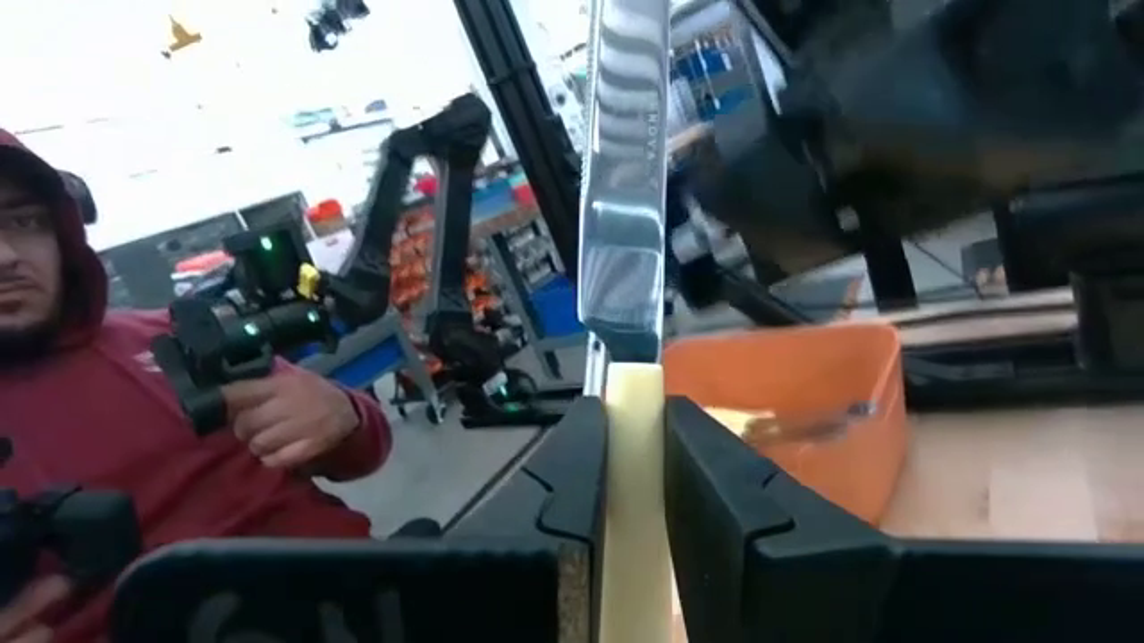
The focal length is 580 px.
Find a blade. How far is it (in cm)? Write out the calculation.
Location: (626, 150)
Edges: (584, 179), (664, 181)
Size in the image = sqrt((664 - 584)^2 + (181 - 179)^2) = 80 px
Physical size ≈ 1.5 cm
Distance from the camera = focal length * physical size / size in the image = 580 * 1.5 / 80 = 10.9 cm
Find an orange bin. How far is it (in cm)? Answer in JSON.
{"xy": [808, 372], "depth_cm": 42.6}
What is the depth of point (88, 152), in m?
2.829
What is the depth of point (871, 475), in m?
0.323
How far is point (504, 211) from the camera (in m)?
2.129
